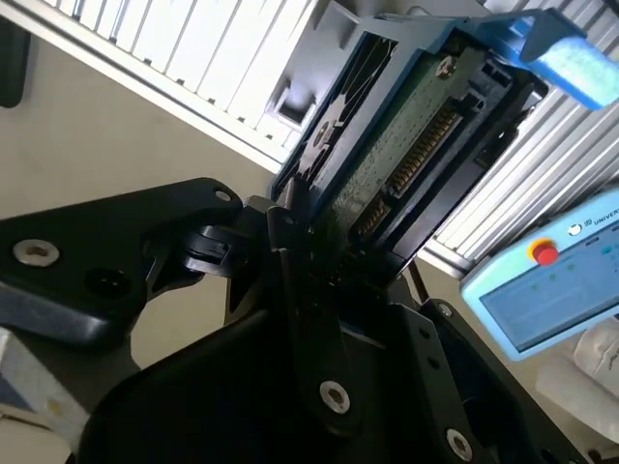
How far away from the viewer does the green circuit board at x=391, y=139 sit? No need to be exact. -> 11 centimeters.
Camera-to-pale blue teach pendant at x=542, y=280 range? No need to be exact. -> 55 centimeters.
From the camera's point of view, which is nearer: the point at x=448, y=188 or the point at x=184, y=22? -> The point at x=448, y=188.
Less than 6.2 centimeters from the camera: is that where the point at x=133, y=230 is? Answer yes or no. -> No.
